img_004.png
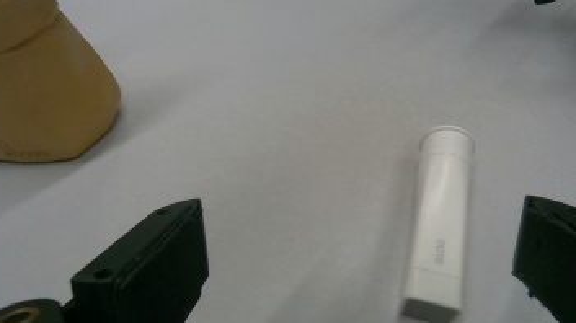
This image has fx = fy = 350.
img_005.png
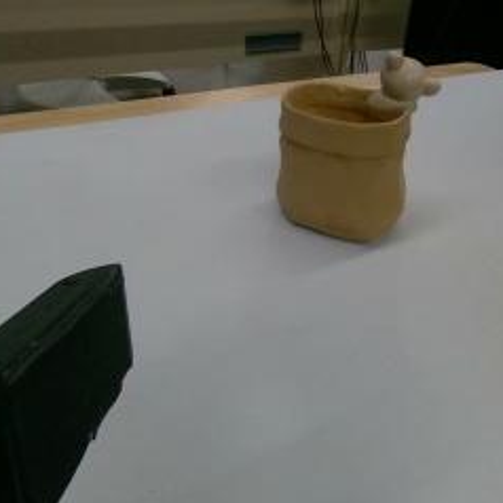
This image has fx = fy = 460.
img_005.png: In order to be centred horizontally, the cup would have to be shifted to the left.
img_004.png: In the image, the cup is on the left.
